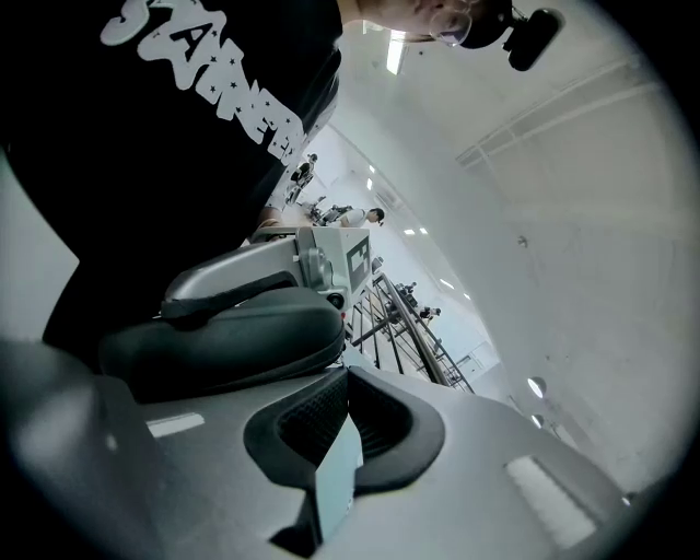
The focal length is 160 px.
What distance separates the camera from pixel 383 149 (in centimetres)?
256.6

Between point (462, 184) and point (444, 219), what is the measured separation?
740 millimetres

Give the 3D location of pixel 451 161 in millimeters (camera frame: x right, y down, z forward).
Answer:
(1807, -2196, 2269)

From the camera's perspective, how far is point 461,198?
2540 mm

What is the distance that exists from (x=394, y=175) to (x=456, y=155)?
3.920ft

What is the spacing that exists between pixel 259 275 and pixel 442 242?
3650 millimetres

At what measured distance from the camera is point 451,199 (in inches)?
103.42

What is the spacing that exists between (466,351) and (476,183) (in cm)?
547.0

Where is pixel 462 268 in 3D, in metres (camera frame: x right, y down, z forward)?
(2.417, -0.338, 3.150)

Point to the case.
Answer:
(220, 342)

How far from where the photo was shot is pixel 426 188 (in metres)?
2.700

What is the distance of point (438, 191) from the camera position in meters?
2.654

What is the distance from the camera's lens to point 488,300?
3172 millimetres

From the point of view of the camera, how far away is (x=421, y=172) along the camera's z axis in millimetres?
2581

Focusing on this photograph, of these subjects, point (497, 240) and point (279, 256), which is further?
point (497, 240)

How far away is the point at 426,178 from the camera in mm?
2615

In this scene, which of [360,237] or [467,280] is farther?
[467,280]
